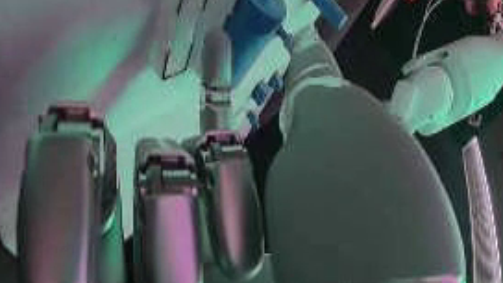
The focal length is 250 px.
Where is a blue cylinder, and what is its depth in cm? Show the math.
Location: (259, 8)
Edges: (226, 22), (264, 41)
Apparent size = √((264 − 226)² + (41 − 22)²) = 42 px
Real size ≈ 2.3 cm
Depth = focal length × real size ÷ apparent size = 250 × 2.3 ÷ 42 = 13.7 cm
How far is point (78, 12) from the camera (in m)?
0.081
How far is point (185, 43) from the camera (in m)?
0.131
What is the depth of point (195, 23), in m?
0.124
